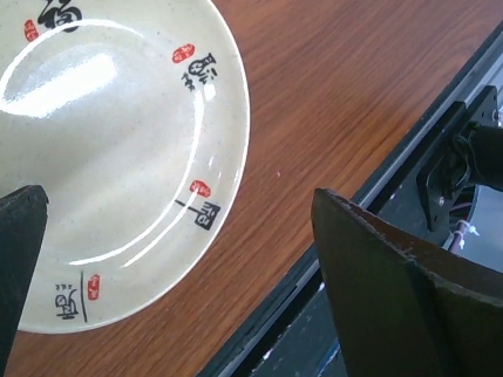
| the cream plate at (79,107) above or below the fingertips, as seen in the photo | Above. |
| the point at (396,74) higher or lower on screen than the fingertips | Higher. |
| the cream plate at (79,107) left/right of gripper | Left. |
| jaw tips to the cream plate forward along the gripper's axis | 4.7 centimeters. |
